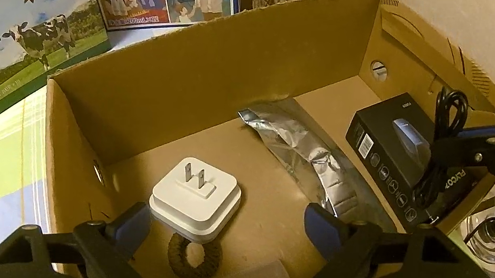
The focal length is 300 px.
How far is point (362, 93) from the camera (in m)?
0.35
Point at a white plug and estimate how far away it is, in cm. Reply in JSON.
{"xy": [197, 197], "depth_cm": 23.1}
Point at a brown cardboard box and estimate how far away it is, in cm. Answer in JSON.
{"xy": [161, 100], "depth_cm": 26.1}
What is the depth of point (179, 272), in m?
0.23
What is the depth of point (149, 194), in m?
0.27
